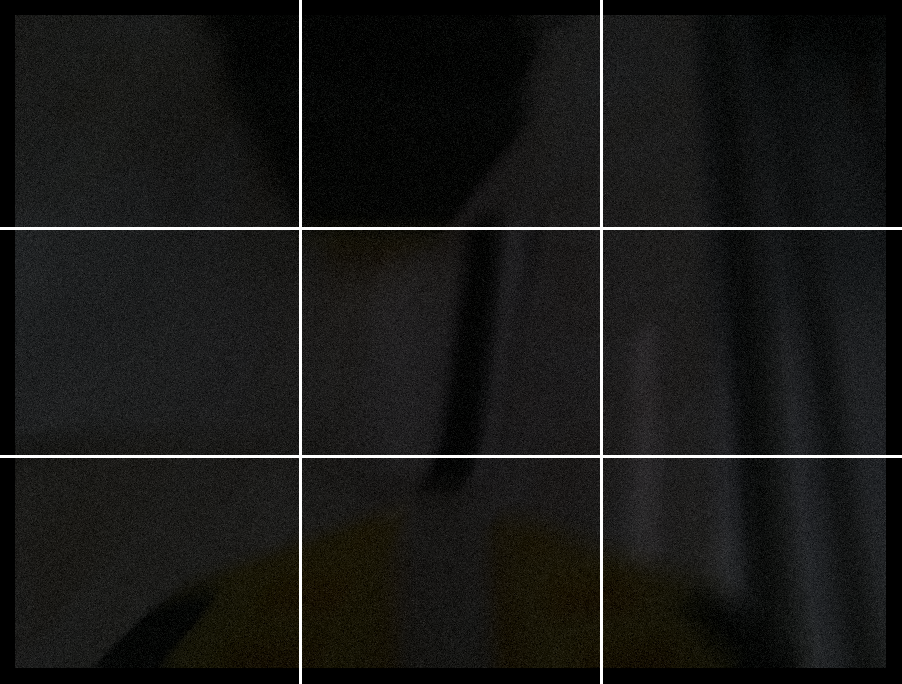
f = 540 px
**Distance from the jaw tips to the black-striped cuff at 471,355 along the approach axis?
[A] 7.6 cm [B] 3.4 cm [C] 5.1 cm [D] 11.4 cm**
[C] 5.1 cm

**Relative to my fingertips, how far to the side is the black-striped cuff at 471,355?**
right 0.6 cm

